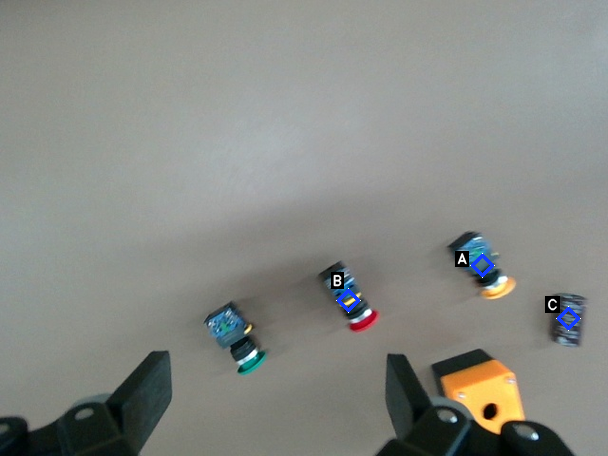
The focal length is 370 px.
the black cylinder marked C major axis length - 6.6 cm
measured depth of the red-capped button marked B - 41.5 cm
